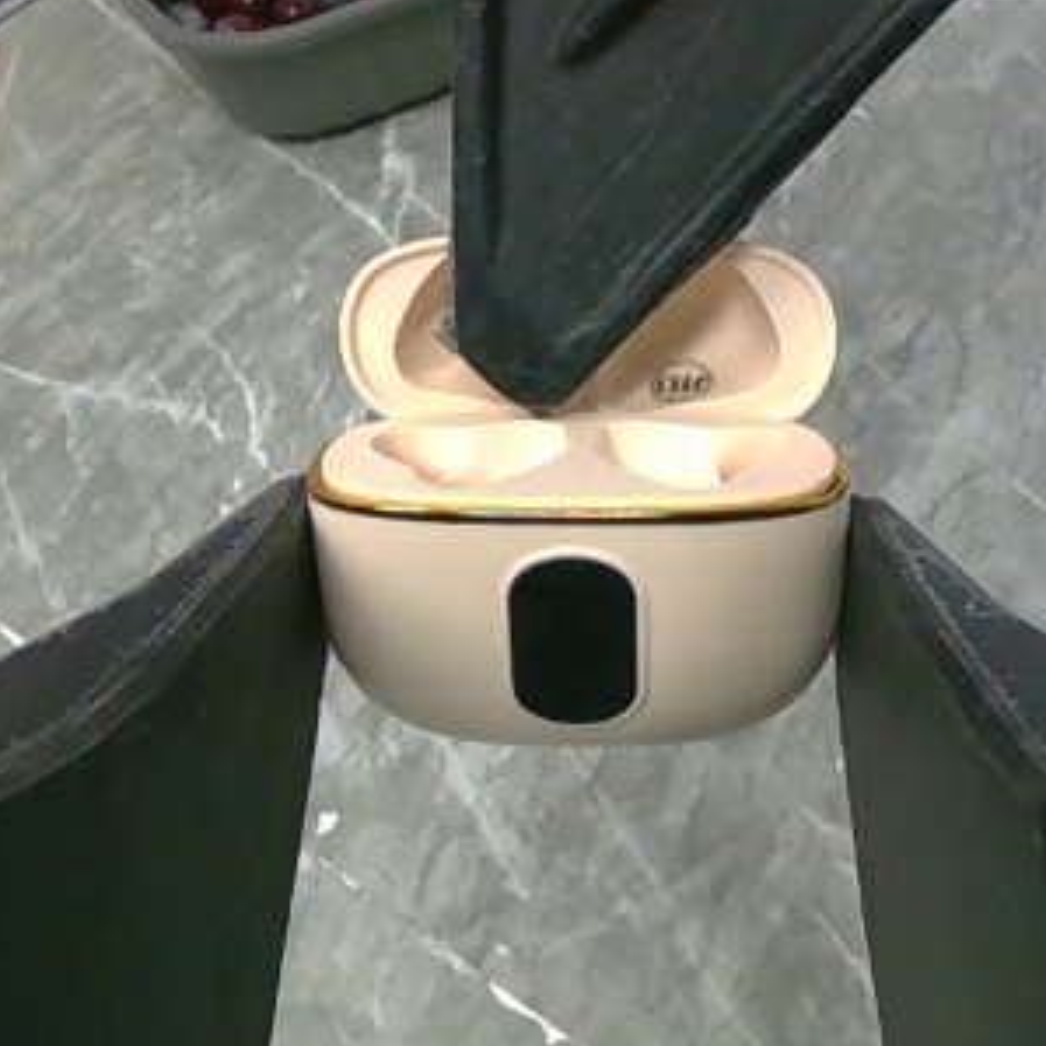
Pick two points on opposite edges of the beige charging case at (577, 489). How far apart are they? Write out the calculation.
Actual size ≈ 5.1 cm
Edge pixels: (313, 489), (844, 489)
Size in pixels = 844 - 313 = 531 px
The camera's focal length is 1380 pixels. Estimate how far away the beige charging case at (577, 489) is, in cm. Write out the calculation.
Distance from the camera = focal length × actual size / size in pixels = 1380 × 5.1 / 531 = 13.3 cm
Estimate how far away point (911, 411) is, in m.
0.431
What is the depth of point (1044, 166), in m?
0.504
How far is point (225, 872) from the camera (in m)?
0.107
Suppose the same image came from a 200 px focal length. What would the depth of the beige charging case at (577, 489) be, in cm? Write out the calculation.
Distance from the camera = focal length × actual size / size in pixels = 200 × 5.1 / 531 = 1.9 cm
